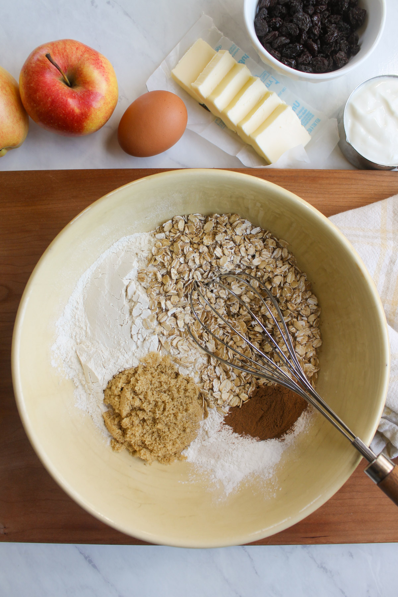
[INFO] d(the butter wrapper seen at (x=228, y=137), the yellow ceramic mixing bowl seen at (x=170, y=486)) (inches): 11.0
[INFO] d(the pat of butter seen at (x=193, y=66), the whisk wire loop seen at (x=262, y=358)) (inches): 9.5
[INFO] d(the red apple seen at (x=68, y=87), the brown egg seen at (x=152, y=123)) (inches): 2.7
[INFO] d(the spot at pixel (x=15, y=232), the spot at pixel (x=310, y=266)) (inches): 9.1
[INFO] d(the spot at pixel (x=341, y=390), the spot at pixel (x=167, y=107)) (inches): 9.8
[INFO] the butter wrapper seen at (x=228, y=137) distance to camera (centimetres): 38.0
